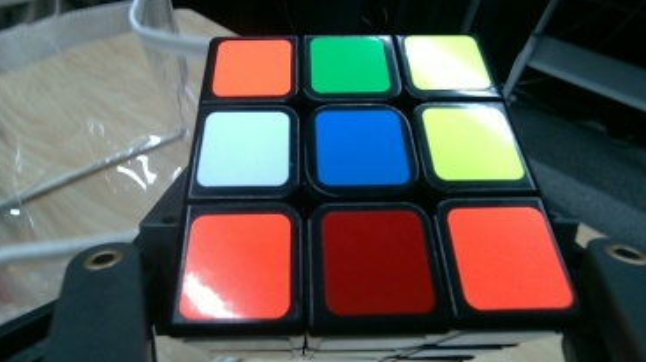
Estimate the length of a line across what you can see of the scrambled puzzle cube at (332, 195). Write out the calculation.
Actual size ≈ 6.4 cm
Endpoints: (183, 195), (537, 195)
Apparent size = 537 − 183 = 354 px
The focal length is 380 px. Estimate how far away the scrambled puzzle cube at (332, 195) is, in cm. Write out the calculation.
Distance from the camera = focal length × actual size ÷ apparent size = 380 × 6.4 ÷ 354 = 6.9 cm
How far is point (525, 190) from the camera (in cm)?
7.0
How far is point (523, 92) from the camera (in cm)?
205.3
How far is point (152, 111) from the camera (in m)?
0.48
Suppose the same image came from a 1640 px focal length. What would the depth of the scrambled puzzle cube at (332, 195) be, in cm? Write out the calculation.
Distance from the camera = focal length × actual size ÷ apparent size = 1640 × 6.4 ÷ 354 = 29.6 cm
